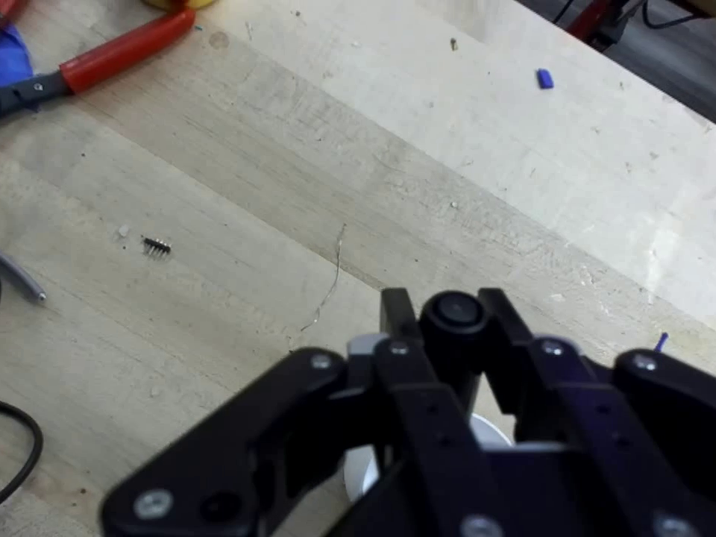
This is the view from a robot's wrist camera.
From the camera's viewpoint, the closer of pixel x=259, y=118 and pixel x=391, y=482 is pixel x=391, y=482.
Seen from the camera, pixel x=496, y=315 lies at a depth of 148 mm.
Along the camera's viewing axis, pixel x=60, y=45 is 323 mm out.
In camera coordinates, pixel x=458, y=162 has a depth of 348 mm.
